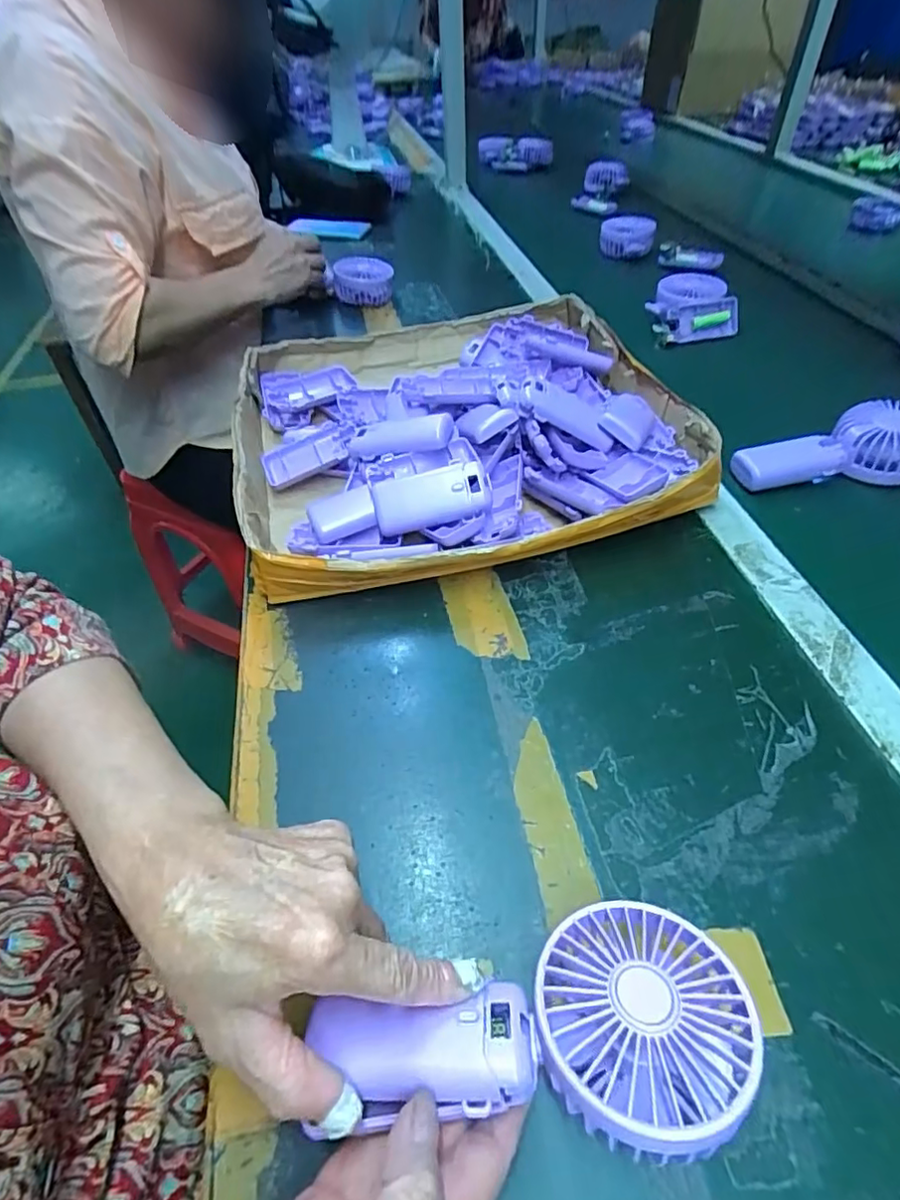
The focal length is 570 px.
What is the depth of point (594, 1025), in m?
0.219
